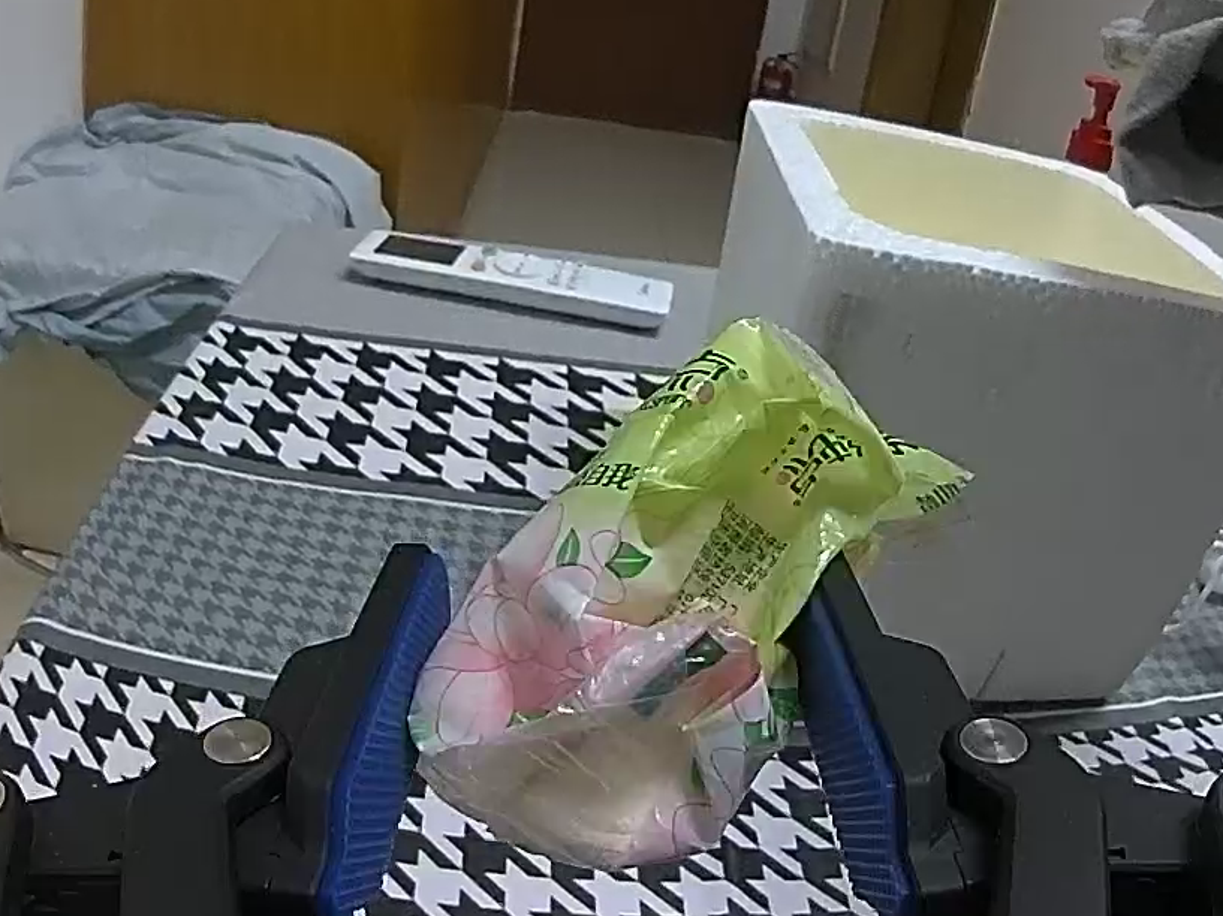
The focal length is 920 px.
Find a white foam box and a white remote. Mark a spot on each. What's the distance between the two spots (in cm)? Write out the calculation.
White foam box: pixel (1024, 321), depth ≈ 23.1 cm
White remote: pixel (451, 267), depth ≈ 53.6 cm
Gap across the image ≈ 20.8 cm
Depth gap = 53.6 − 23.1 = 30.5 cm
Straight-line distance = √(gap across the image² + depth gap²) = √(20.8² + 30.5²) = 36.9 cm
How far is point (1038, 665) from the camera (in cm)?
28.7
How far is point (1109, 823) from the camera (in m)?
0.064
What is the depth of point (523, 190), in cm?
305.0
